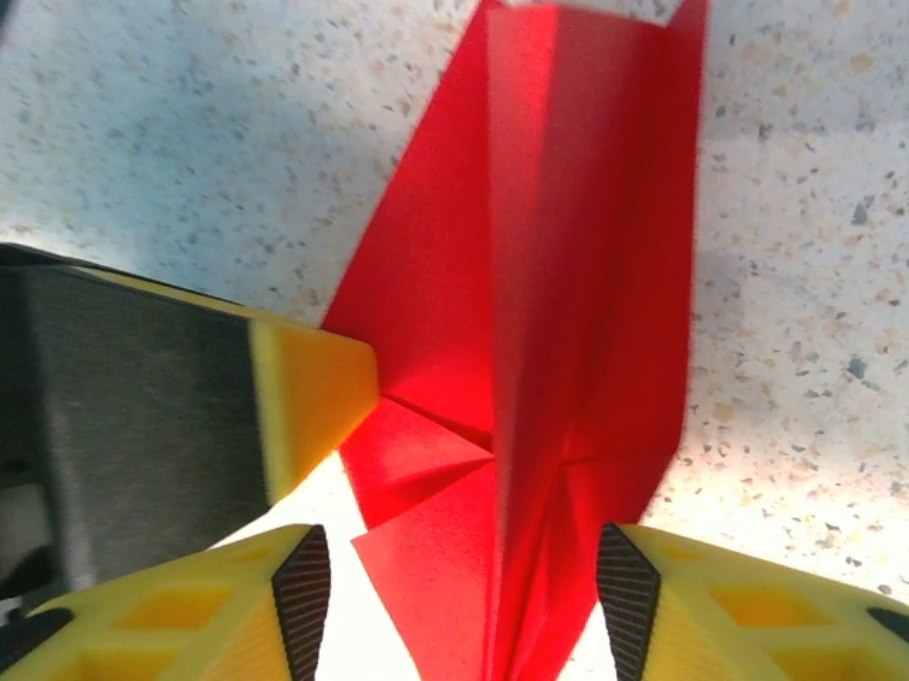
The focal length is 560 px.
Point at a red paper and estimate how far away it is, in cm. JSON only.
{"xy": [516, 287], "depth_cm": 12.7}
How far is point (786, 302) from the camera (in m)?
0.118
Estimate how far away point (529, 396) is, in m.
0.128
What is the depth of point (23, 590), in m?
0.094
